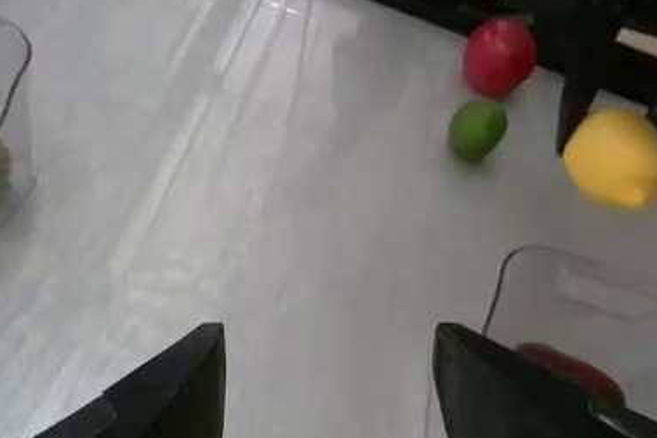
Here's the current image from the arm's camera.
Q: Could you work out the distance between the green lime at (477, 129) and the table at (308, 197)?
1. 9.0 cm
2. 16.1 cm
A: 2. 16.1 cm
Q: How far should the jaws open to grab the green lime at (477, 129)?
1. 3.3 cm
2. 8.9 cm
3. 14.7 cm
4. 5.4 cm
A: 4. 5.4 cm
